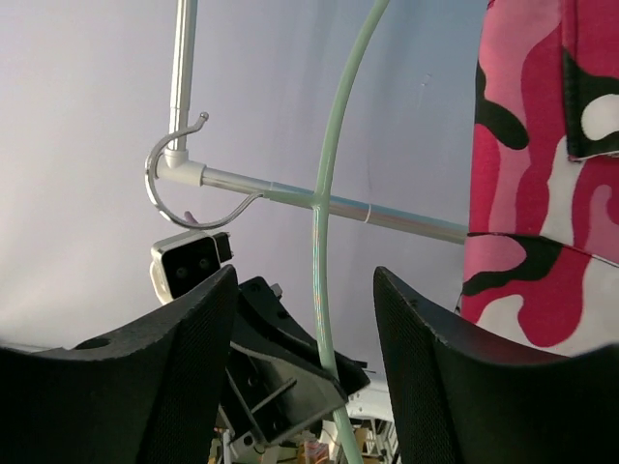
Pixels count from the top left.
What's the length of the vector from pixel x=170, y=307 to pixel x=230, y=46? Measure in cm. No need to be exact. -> 54cm
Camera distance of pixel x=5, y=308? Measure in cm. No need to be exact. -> 68cm
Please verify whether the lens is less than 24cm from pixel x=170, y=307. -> Yes
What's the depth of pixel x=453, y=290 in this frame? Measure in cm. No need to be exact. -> 69cm
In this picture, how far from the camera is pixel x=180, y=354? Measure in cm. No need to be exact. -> 8cm
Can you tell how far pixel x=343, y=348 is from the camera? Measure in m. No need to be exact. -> 0.72m
